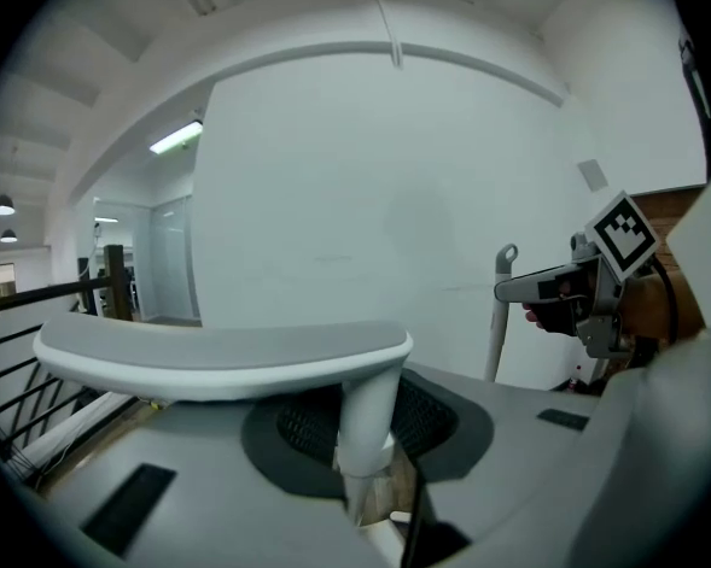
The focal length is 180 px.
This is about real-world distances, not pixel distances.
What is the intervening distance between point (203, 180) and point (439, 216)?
1.083 meters

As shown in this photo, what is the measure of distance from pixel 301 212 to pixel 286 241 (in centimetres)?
12.8

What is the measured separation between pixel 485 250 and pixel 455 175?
1.123ft

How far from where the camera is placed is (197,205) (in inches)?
26.16

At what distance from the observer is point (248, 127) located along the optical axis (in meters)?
0.602

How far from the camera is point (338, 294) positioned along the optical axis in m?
0.715

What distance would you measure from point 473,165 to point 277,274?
95.8cm

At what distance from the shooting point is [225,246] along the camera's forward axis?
0.694 m

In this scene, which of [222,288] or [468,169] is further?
[222,288]

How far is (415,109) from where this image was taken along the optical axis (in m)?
0.576

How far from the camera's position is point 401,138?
1.983ft

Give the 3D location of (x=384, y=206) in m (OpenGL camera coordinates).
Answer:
(0.110, 0.296, -0.655)

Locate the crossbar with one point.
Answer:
[227, 358]

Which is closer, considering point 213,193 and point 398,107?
point 398,107

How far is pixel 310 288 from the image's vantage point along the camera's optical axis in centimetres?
71.4

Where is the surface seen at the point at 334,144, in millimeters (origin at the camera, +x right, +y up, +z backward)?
(-87, 562, -617)

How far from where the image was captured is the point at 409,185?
2.090 feet
